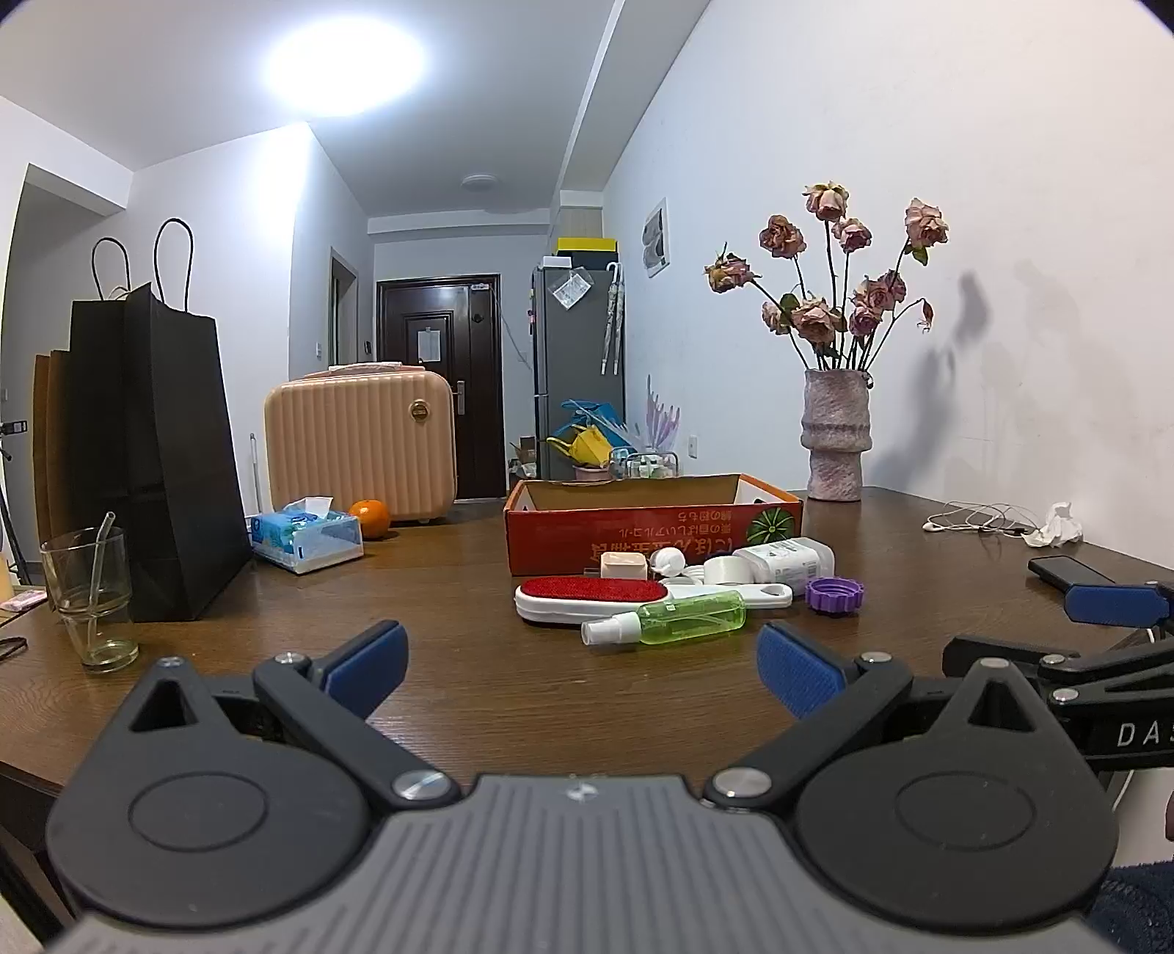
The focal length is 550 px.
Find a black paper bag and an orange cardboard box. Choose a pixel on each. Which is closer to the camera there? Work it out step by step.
Black paper bag: pixel (152, 459), depth ≈ 38.9 cm
Orange cardboard box: pixel (560, 528), depth ≈ 56.3 cm
Compare the depths: 38.9 < 56.3
Answer: black paper bag
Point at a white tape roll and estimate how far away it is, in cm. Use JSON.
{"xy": [723, 571], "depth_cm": 46.9}
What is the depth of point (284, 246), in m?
2.533
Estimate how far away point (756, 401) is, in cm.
170.6
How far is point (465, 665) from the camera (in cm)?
37.7
